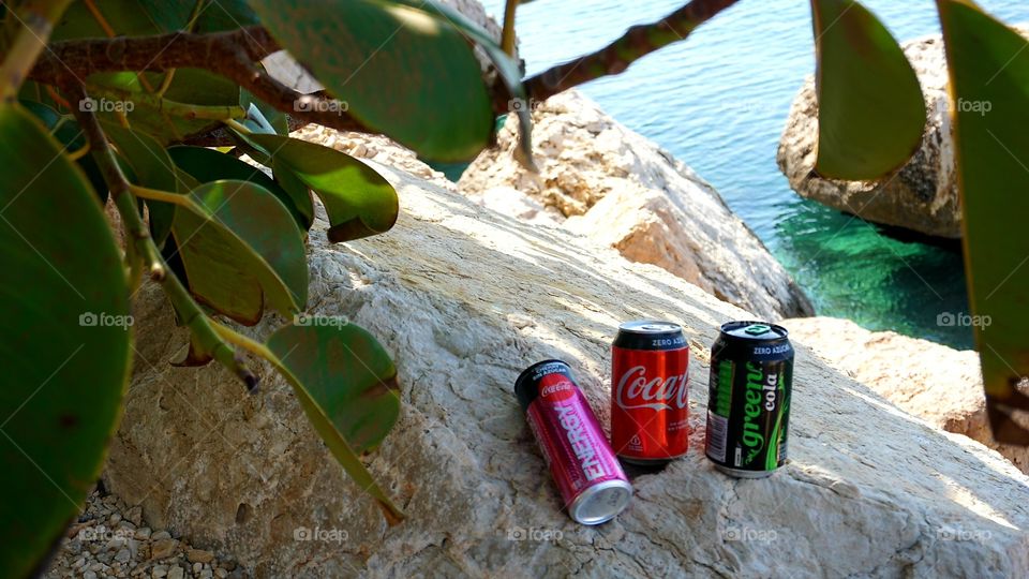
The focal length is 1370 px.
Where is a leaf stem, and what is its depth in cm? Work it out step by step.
Location: (151, 249)
Opposite edges: (65, 88), (252, 390)
Size in pixels = √((252 − 65)² + (390 − 88)²) = 355 px
Physical size ≈ 20.6 cm
Distance from the camera = focal length × physical size / size in pixels = 1370 × 20.6 / 355 = 79.5 cm
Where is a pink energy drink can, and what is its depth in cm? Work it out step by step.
Location: (572, 444)
Opposite edges: (534, 365), (609, 519)
Size in pixels = √((609 − 534)² + (519 − 365)²) = 171 px
Physical size ≈ 13.0 cm
Distance from the camera = focal length × physical size / size in pixels = 1370 × 13.0 / 171 = 104.2 cm
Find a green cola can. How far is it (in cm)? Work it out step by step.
Location: (749, 399)
Opposite edges: (744, 477), (755, 322)
Size in pixels = √((755 − 744)² + (477 − 322)²) = 155 px
Physical size ≈ 12.0 cm
Distance from the camera = focal length × physical size / size in pixels = 1370 × 12.0 / 155 = 106.1 cm
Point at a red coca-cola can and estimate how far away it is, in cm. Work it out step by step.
Location: (650, 392)
Opposite edges: (650, 320), (650, 464)
Size in pixels = 464 − 320 = 144 px
Physical size ≈ 11.3 cm
Distance from the camera = focal length × physical size / size in pixels = 1370 × 11.3 / 144 = 107.5 cm
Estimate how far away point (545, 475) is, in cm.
105.7
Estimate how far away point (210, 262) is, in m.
0.962
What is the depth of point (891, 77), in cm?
74.6
